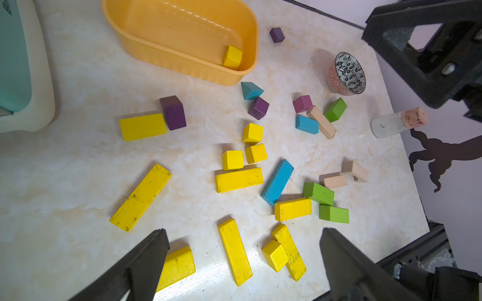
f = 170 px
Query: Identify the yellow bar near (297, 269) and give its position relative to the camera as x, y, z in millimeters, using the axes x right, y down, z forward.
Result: (101, 220, 315)
